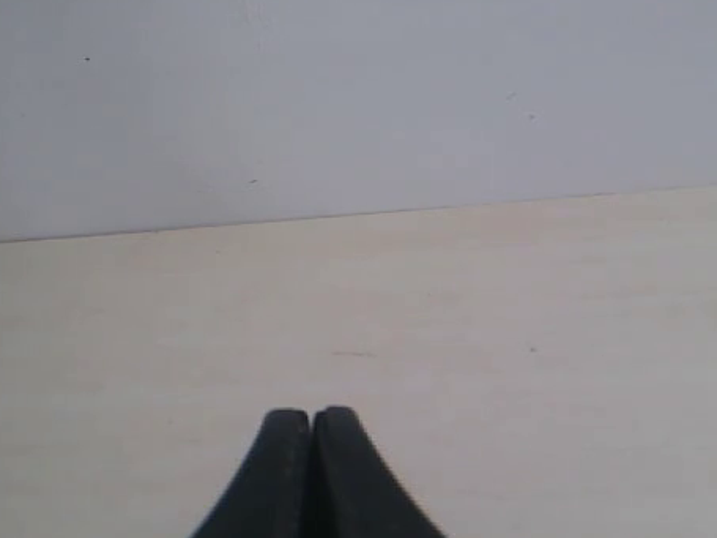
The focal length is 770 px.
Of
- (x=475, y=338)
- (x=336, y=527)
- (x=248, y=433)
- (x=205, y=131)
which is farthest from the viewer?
(x=205, y=131)

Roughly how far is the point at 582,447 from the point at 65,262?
1.393ft

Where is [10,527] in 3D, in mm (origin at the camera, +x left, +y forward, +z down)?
(214, 472, 159)

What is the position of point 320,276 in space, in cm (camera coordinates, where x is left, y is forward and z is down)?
(2.9, 59.5, 0.6)

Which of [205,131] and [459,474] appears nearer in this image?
[459,474]

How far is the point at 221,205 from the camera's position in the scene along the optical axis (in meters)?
0.634

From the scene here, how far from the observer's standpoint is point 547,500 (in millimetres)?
453

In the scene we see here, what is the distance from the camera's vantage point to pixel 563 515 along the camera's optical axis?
1.466 ft

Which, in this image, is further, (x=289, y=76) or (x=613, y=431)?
(x=289, y=76)

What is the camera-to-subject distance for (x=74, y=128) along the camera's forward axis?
1.890 feet

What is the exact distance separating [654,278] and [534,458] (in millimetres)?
171

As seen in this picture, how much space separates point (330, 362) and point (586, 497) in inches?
7.12

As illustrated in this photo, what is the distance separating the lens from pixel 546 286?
56.5 centimetres

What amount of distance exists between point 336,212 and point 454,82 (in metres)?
0.151

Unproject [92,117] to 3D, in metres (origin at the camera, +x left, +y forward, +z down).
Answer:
(0.200, 0.569, -0.113)

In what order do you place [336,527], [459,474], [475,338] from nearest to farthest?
[336,527] < [459,474] < [475,338]

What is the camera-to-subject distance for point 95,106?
56.1 centimetres

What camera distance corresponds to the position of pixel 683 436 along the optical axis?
1.555ft

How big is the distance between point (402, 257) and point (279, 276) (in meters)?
0.096

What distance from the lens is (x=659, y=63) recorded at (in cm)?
53.6

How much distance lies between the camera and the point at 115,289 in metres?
0.609

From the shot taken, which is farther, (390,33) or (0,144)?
(0,144)

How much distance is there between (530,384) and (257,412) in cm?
17.7
